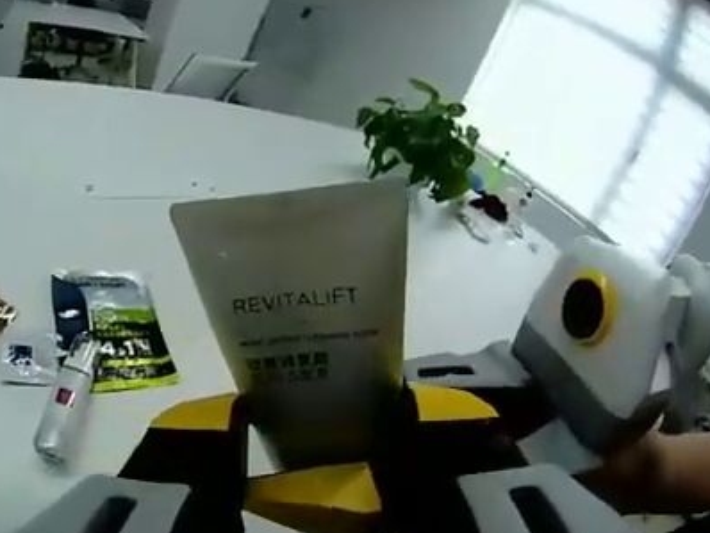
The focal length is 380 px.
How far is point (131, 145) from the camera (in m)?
0.695
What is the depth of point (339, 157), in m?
1.216
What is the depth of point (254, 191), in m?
0.744
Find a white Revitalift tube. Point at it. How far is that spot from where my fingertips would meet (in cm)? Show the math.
Where the fingertips would meet: at (304, 361), depth ≈ 12.4 cm
White Revitalift tube: at (297, 270), depth ≈ 8.6 cm
Ahead = object depth - fingertip depth = 8.6 - 12.4 = -3.8 cm
Right of the fingertips ≈ -0.1 cm
Down from the fingertips ≈ -3.8 cm
Distance = √(ahead² + right² + down²) = √((-3.8)² + (-0.1)² + (-3.8)²) = 5.4 cm
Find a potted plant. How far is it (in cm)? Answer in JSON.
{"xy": [423, 138], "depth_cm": 96.3}
